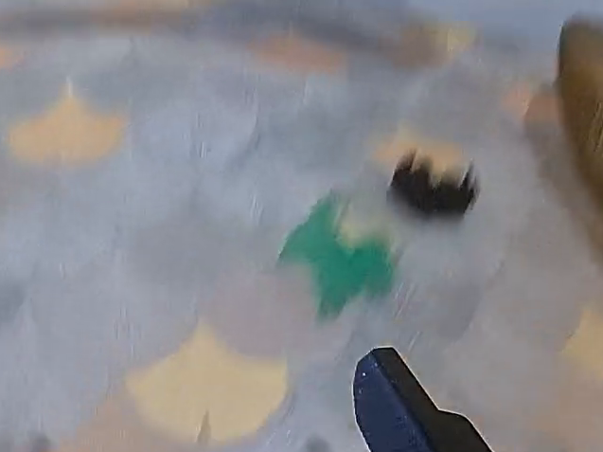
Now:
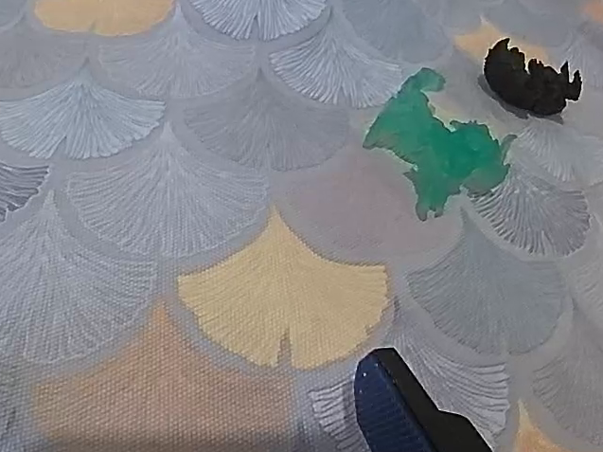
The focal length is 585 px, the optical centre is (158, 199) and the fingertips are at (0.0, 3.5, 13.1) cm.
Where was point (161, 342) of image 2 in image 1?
[112, 425]
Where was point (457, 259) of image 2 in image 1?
[350, 352]
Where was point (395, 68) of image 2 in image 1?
[310, 186]
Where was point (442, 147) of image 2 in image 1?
[346, 257]
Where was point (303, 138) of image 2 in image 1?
[227, 255]
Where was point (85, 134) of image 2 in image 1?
[53, 253]
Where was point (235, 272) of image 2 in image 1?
[168, 369]
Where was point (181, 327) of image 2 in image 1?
[127, 413]
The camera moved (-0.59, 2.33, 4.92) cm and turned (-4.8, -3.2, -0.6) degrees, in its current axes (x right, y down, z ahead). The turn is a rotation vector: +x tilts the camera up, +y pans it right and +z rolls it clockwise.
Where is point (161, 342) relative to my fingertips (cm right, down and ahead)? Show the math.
In image 1: (112, 425)
Lens distortion: too large to triangulate
Depth ≈ 13.7 cm
Right of the camera = (x - centre x) · depth / focal length = (161 - 158) · 13.7 / 585 = 0.1 cm
Down from the camera = (y - centre y) · depth / focal length = (342 - 199) · 13.7 / 585 = 3.3 cm
Offset = (right, down, depth) - fingertips = (0.1, 3.3, 13.7) - (0.0, 3.5, 13.1) = (0.1, -0.2, 0.6) cm
Would the fingertips close on that exact spot? maybe
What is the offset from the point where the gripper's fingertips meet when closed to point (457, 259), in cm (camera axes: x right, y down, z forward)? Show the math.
In image 1: (350, 352)
Lens distortion: too large to triangulate
Depth ≈ 15.7 cm
Right of the camera ≈ 8.9 cm
Down from the camera ≈ 1.8 cm
Offset = (right, down, depth) - fingertips = (8.9, 1.8, 15.7) - (0.0, 3.5, 13.1) = (8.9, -1.7, 2.6) cm
Would the fingertips close on that exact spot? no
